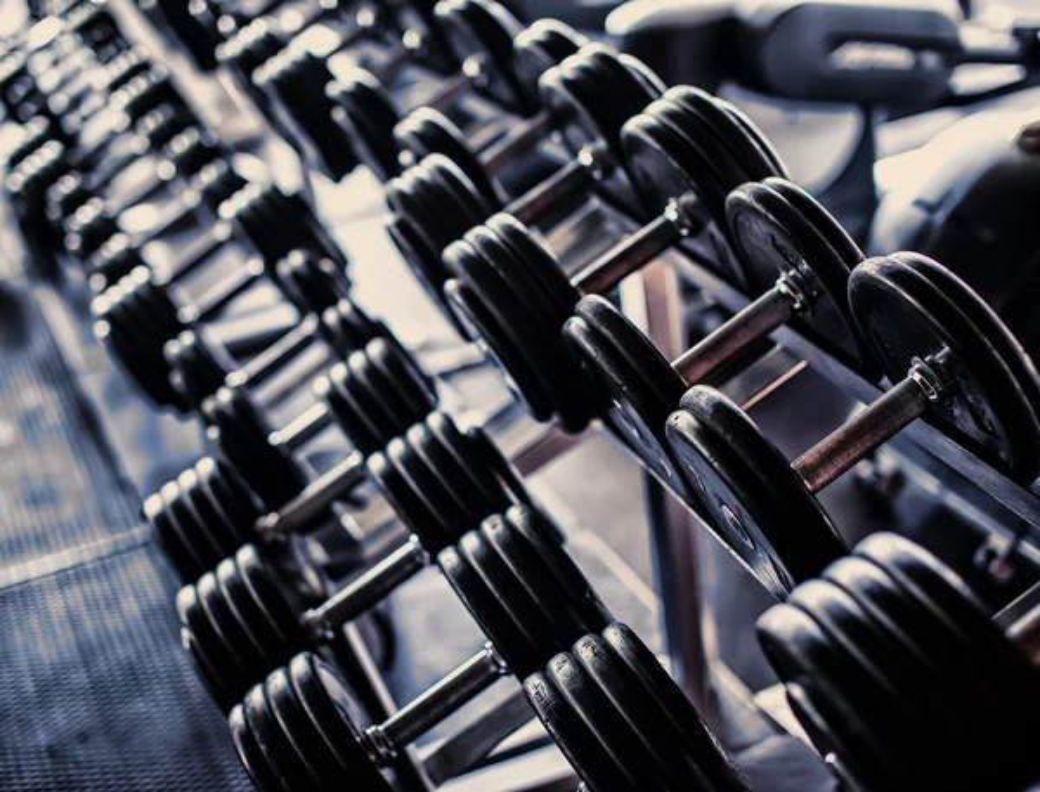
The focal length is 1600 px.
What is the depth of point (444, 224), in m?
1.58
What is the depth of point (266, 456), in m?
1.72
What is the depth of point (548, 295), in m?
1.42
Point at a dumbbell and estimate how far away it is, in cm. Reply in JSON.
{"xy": [416, 496], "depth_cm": 145.3}
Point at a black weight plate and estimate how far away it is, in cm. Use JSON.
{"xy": [533, 324], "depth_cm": 141.5}
